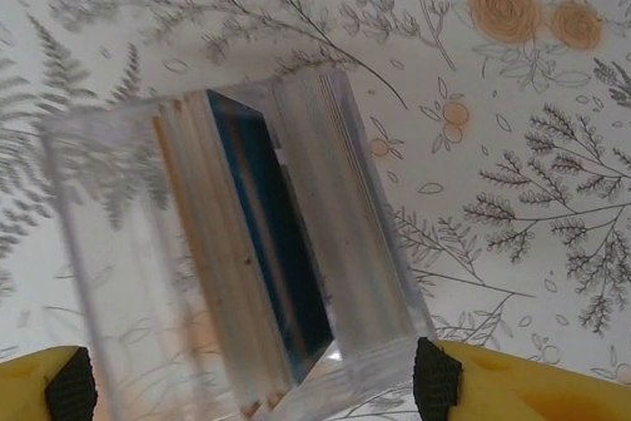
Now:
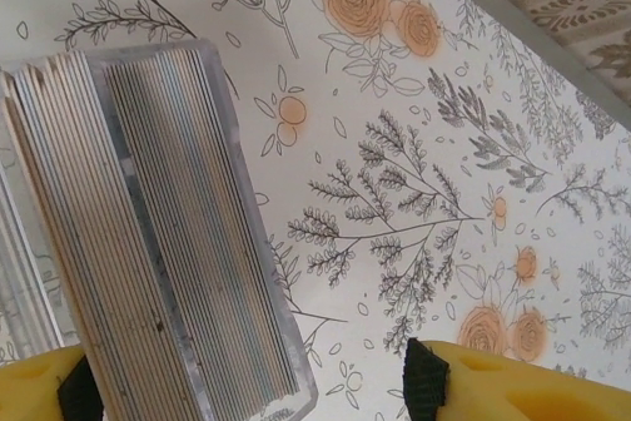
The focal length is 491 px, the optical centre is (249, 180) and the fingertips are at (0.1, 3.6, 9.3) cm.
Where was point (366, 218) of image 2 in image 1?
[542, 202]
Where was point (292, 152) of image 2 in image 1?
[459, 147]
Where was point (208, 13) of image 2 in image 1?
[374, 47]
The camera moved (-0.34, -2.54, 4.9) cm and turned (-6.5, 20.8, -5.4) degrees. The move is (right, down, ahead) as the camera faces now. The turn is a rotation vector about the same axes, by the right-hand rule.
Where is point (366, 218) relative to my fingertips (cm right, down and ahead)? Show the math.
In image 1: (542, 202)
Lens distortion: small
Corrected for the turn = (542, 202) rotated by (6.5, -20.8, 5.4) degrees = (335, 163)
Parallax in y = 163 - 218 = -55 px
Pixels from centre = 163 - 180 = -17 px
Depth = (focal length * move down - pixels from centre * move ahead) / parallax = (491 * (-2.54) - (-17) * 4.9) / (-55) = (-1247.14 - (-83.3)) / (-55) = -1163.84 / (-55) = 21.2 cm
Right of the camera = (x - centre x) * depth / focal length = (366 - 249) * 21.2 / 491 = 5.1 cm
Down from the camera = (y - centre y) * depth / focal length = (218 - 180) * 21.2 / 491 = 1.6 cm
From the fingertips = (right, down, depth) - fingertips = (5.1, 1.6, 21.2) - (0.1, 3.6, 9.3) = (5.0, -2.0, 11.9) cm
Between the fingers? no
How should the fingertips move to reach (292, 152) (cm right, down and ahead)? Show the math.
In image 1: (459, 147)
Lens distortion: small
Corrected for the turn = (459, 147) rotated by (6.5, -20.8, 5.4) degrees = (275, 105)
Parallax in y = 105 - 152 = -47 px
Pixels from centre = 105 - 180 = -75 px
Depth = (focal length * move down - pixels from centre * move ahead) / parallax = (491 * (-2.54) - (-75) * 4.9) / (-47) = (-1247.14 - (-367.5)) / (-47) = -879.64 / (-47) = 18.7 cm
Right of the camera = (x - centre x) * depth / focal length = (292 - 249) * 18.7 / 491 = 1.6 cm
Down from the camera = (y - centre y) * depth / focal length = (152 - 180) * 18.7 / 491 = -1.1 cm
From the fingertips = (right, down, depth) - fingertips = (1.6, -1.1, 18.7) - (0.1, 3.6, 9.3) = (1.5, -4.7, 9.4) cm
Between the fingers? no
